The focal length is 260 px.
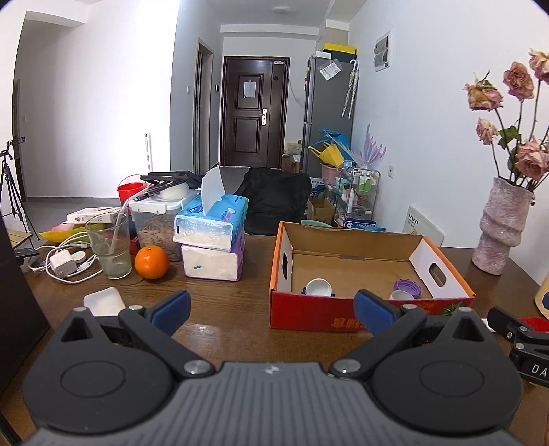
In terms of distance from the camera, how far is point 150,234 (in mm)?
457

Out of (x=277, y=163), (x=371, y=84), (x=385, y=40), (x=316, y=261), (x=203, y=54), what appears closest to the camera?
(x=316, y=261)

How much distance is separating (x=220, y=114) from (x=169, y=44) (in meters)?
2.346

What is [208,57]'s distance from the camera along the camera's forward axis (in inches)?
128.12

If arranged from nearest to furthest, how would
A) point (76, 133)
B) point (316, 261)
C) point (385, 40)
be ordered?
point (316, 261) → point (385, 40) → point (76, 133)

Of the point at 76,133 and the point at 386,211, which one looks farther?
the point at 76,133

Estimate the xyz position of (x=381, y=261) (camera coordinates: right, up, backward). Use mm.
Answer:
(238, -72, -527)

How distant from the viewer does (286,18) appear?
3.000 m

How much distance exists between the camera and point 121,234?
40.3 cm

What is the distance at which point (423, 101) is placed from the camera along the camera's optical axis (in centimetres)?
123.1

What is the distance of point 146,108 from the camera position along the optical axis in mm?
2218

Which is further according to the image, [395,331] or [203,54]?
[203,54]

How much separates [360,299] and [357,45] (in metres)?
3.282

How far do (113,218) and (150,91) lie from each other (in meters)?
2.383

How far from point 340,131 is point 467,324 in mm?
3035

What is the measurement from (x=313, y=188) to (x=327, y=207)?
23.97 inches

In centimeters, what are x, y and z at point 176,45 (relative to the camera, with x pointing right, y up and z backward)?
(-101.0, 190.6, -202.9)

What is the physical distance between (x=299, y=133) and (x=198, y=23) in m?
2.622

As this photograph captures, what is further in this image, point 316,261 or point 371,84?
point 371,84

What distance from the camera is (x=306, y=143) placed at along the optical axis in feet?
9.372

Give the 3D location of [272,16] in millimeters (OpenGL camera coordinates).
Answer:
(-10, 3307, -2993)

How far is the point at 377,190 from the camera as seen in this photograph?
2.000 meters

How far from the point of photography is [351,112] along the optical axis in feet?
8.749
